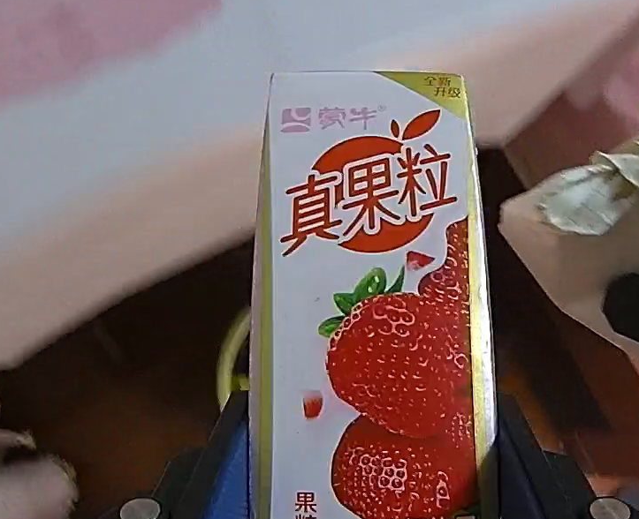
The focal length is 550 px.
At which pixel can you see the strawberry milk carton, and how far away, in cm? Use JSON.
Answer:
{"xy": [376, 360], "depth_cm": 10.0}

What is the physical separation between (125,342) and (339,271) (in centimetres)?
72.7

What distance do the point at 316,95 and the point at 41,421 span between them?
2.527 ft

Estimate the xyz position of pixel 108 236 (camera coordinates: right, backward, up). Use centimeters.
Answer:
(-9.0, -22.0, 1.0)

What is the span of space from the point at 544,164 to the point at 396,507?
0.564 metres

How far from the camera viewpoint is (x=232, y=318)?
80.0 centimetres

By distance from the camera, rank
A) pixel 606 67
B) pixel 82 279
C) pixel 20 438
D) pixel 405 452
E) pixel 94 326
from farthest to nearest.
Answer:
pixel 94 326, pixel 20 438, pixel 606 67, pixel 82 279, pixel 405 452

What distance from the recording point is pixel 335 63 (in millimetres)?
203

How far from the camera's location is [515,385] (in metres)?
0.854

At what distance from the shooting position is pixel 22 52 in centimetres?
18.2

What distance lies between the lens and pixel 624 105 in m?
0.442

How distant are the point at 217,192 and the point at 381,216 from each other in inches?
5.86

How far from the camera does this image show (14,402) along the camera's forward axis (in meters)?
0.700

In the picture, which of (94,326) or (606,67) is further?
(94,326)

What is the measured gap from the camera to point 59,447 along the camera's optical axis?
70.4 cm

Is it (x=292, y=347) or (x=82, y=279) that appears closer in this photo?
(x=292, y=347)

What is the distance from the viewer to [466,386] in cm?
9.7

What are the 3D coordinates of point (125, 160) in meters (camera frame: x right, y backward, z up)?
(-0.069, -0.183, 0.035)
